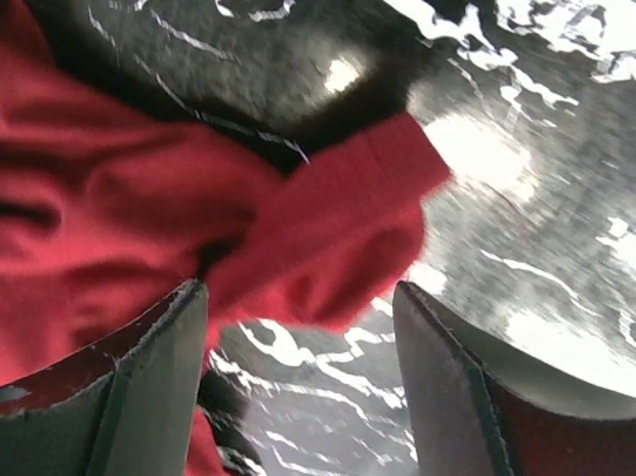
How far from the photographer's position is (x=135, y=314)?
0.638 ft

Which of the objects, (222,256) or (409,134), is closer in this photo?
(409,134)

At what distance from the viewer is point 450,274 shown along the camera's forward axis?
20.6 cm

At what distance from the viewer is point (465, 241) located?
0.639 ft

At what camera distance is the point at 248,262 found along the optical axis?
17.4 cm

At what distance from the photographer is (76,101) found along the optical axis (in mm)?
163

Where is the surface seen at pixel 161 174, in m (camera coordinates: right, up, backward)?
(-0.050, 0.020, -0.169)

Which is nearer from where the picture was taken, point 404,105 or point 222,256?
point 404,105

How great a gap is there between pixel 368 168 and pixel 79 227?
9.1 cm

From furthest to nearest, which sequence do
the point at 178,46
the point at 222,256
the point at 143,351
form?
the point at 222,256 > the point at 178,46 > the point at 143,351

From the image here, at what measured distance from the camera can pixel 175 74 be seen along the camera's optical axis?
6.67 inches

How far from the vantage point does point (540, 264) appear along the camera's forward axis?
0.645ft

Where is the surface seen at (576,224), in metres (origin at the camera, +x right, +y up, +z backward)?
(0.087, 0.004, -0.183)

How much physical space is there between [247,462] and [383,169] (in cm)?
24.7

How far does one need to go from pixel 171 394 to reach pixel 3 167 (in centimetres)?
11.3

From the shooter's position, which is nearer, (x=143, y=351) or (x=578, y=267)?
(x=143, y=351)

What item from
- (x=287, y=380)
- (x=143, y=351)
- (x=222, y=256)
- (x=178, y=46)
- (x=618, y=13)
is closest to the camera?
(x=143, y=351)

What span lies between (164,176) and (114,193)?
0.053 ft

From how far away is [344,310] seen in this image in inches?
7.09

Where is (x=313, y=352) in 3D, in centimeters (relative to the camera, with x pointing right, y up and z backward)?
(-0.2, -5.3, -25.0)

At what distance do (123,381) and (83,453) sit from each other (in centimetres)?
1.6

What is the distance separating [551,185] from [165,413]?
0.14 meters

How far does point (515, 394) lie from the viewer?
7.5cm
